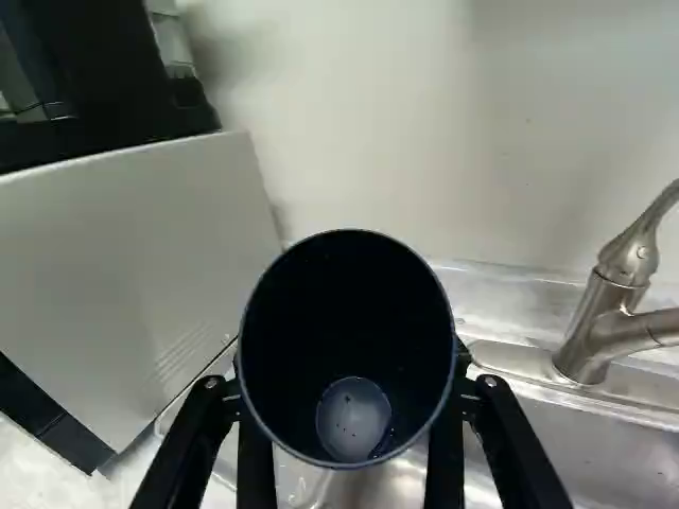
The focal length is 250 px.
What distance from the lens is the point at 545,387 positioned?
32.2 cm

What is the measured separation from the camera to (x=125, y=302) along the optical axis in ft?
0.88

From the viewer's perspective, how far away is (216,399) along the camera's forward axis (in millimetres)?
114

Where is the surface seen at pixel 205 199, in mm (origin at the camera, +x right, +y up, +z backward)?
(-191, 88, -338)

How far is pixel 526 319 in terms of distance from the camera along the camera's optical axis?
0.41m

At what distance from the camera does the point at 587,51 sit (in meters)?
0.26

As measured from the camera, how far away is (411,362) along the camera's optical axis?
142 mm

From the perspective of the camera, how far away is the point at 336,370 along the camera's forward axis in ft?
0.61

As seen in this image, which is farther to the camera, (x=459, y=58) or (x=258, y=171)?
(x=258, y=171)

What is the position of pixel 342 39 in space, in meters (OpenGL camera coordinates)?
(-0.009, 0.306, -0.338)

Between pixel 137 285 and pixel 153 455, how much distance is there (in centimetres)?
20.9

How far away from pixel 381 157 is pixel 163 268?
336 mm

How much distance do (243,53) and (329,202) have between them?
0.875 feet

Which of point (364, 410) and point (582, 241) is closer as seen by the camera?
point (364, 410)

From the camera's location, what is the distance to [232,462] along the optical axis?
284 millimetres

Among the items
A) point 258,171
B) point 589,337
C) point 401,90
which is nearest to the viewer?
point 589,337

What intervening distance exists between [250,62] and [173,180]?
0.25m
